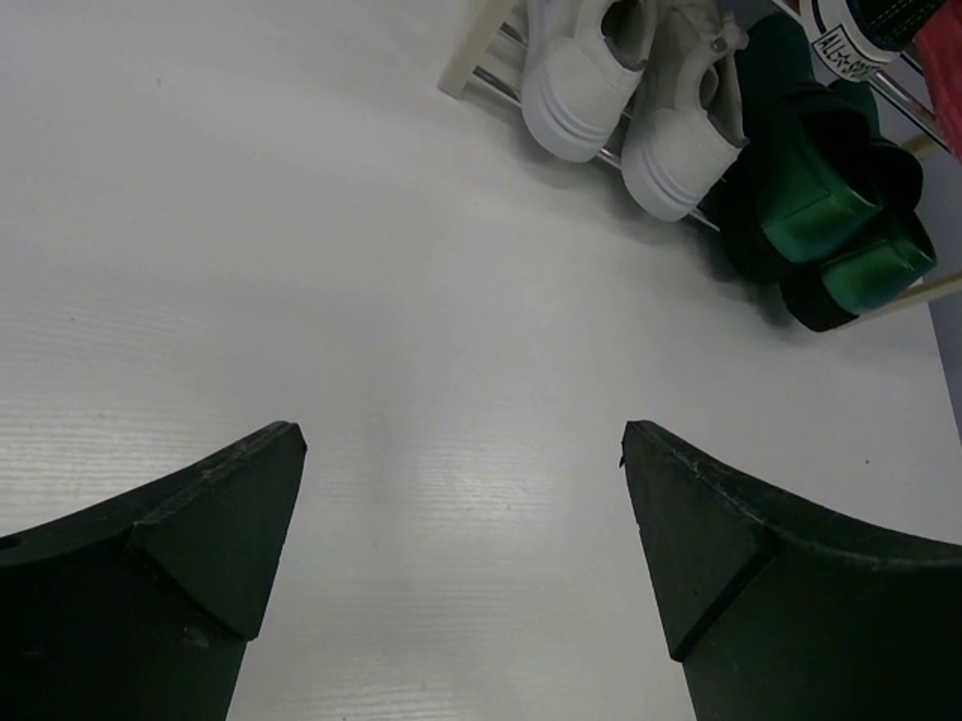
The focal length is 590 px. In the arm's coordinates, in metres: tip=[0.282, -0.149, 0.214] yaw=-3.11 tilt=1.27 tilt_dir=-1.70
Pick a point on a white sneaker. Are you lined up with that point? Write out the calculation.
White sneaker: pixel (589, 45)
Spot straight below the gripper: (304, 512)
Error right in the picture ≈ 0.133 m
Error up in the picture ≈ 0.293 m
Picture right, in the arm's axes = (cos(yaw), sin(yaw)) = (cos(-3.11), sin(-3.11)) = (-1.000, -0.032)
Picture up, in the arm's axes = (-sin(yaw), cos(yaw)) = (0.032, -1.000)
Move = error right × picture right + error up × picture up = 0.133 × (-1.000, -0.032) + 0.293 × (0.032, -1.000) = (-0.124, -0.297) m
Target = tip + move = (0.282, -0.149) + (-0.124, -0.297) = (0.158, -0.446) m
Length of the move = √((-0.124)² + (-0.297)²) = 0.322 m
Lined up (within 0.02 m)? 0.322 ≥ 0.02, so no
